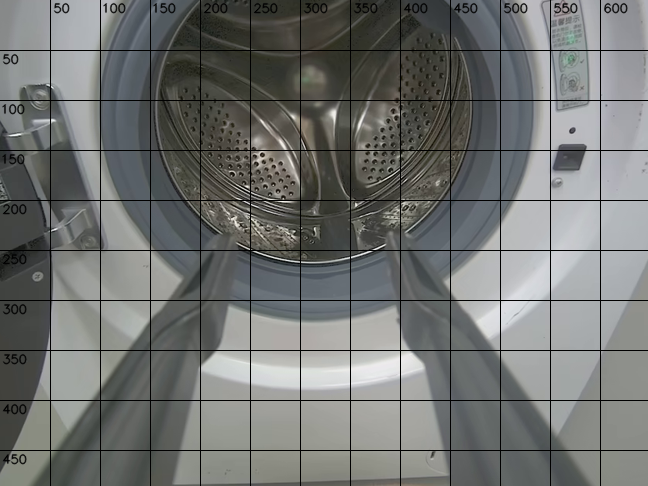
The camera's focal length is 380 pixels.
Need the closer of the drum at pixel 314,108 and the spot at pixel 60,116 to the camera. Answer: It's the spot at pixel 60,116.
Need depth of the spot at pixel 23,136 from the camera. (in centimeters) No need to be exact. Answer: Maybe 25cm.
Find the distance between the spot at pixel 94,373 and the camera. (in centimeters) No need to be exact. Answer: Maybe 40cm.
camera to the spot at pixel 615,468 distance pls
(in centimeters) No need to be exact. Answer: Somewhere near 57cm.
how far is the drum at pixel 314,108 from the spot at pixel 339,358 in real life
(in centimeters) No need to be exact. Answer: About 43cm.
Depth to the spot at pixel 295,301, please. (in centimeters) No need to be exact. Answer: About 39cm.
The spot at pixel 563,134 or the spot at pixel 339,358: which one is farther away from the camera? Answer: The spot at pixel 339,358 is deeper.
